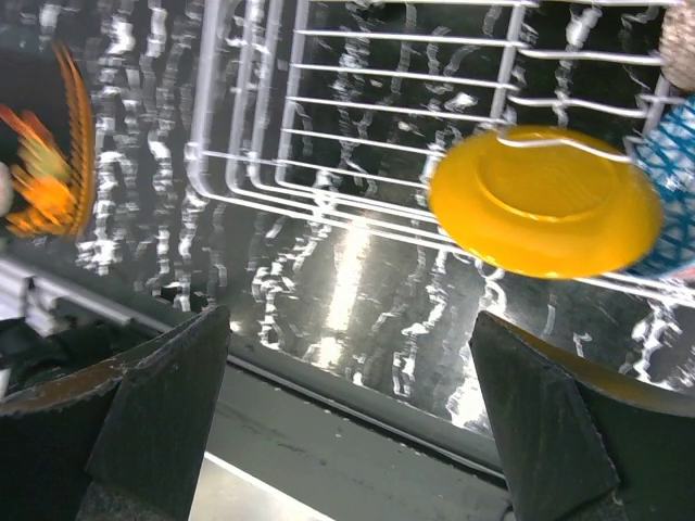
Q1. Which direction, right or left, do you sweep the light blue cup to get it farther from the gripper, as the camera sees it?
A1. Right.

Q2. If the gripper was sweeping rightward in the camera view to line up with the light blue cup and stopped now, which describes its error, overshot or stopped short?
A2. Stopped short.

